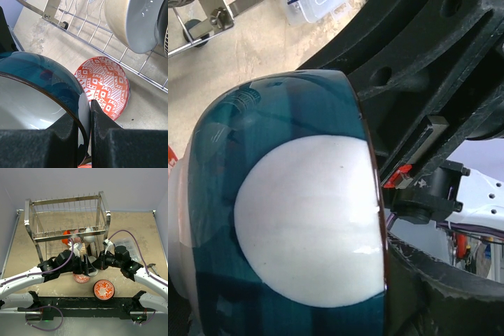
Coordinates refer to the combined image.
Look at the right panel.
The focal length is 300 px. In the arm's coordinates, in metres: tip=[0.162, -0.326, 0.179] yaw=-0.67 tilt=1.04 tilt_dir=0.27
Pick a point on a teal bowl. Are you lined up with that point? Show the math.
Teal bowl: pixel (307, 231)
Spot straight below the gripper: (168, 193)
Gap right in the image ≈ -0.047 m (measured parallel to the ground, though from here the point appears right of the landing spot)
Gap up in the image ≈ 0.015 m (measured parallel to the ground, though from here the point appears below the landing spot)
Image right, in the arm's axes = (cos(yaw), sin(yaw)) = (cos(-0.67), sin(-0.67)) = (0.784, -0.621)
Image up, in the arm's axes = (-sin(yaw), cos(yaw)) = (0.621, 0.784)
Move = gap right × image right + gap up × image up = -0.047 × (0.784, -0.621) + 0.015 × (0.621, 0.784) = (-0.028, 0.041) m
New position = tip + move = (0.162, -0.326) + (-0.028, 0.041) = (0.134, -0.285) m
Length of the move = √((-0.028)² + 0.041²) = 0.050 m
Lined up (within 0.02 m)? 0.050 ≥ 0.02, so no
